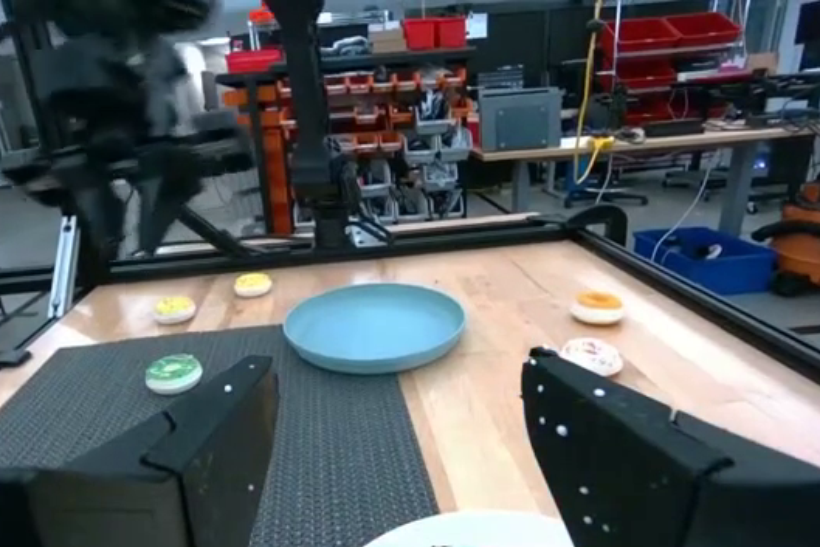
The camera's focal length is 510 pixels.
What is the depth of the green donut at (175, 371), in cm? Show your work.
True size ≈ 4.9 cm
Opposite edges: (144, 374), (202, 374)
Size in pixels = 202 - 144 = 58 px
Distance from the camera = focal length × true size / size in pixels = 510 × 4.9 / 58 = 43.1 cm
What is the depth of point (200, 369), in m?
0.454
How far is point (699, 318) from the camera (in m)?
0.484
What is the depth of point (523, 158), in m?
2.308
